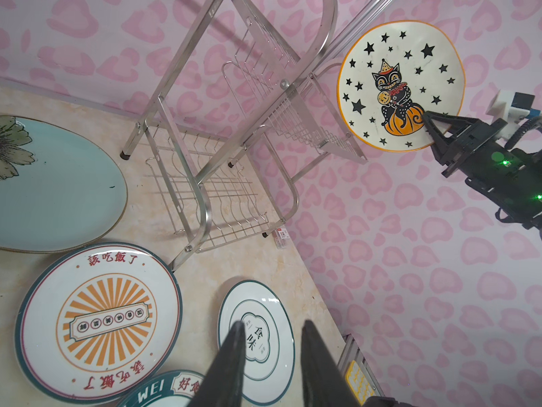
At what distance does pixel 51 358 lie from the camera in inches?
9.53

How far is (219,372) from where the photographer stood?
0.219 ft

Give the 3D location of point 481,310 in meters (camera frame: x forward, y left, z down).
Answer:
(0.573, -0.535, 0.252)

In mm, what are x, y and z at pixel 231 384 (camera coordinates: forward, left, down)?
(65, 11, 48)

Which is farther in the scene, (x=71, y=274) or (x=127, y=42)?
(x=127, y=42)

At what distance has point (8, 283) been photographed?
25.3cm

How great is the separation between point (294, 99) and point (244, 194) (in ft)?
1.495

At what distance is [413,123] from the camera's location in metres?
0.412

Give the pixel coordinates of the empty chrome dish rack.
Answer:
(223, 141)

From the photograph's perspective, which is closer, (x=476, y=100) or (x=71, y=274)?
(x=71, y=274)

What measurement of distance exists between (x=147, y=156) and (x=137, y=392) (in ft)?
1.280

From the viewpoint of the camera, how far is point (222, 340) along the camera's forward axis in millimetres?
381

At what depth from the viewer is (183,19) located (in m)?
0.439

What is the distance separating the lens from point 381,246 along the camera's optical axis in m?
0.685

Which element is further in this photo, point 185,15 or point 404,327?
point 404,327

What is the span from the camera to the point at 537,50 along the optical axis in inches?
19.58

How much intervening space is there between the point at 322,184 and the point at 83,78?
2.127 feet

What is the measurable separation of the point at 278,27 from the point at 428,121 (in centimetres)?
40.7
